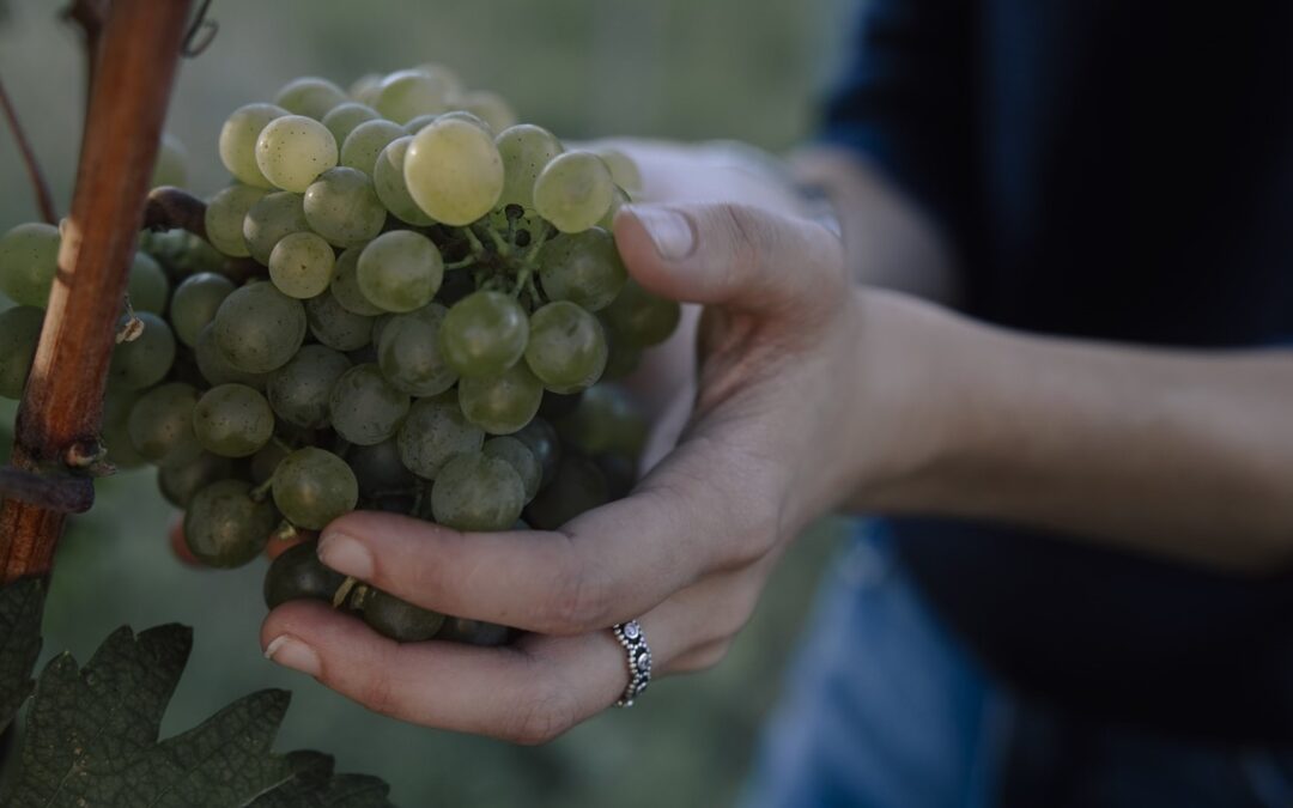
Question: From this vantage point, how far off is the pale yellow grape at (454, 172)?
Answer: Along the camera's viewing axis, the pale yellow grape at (454, 172) is 30.9 cm out.

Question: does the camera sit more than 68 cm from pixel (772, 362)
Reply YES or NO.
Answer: NO

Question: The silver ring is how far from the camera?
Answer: From the lens, the silver ring is about 35.1 cm away.

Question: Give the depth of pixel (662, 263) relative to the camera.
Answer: The range from the camera to pixel (662, 263) is 32.5 cm.

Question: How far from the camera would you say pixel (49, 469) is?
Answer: Looking through the camera, pixel (49, 469) is about 29.9 cm away.

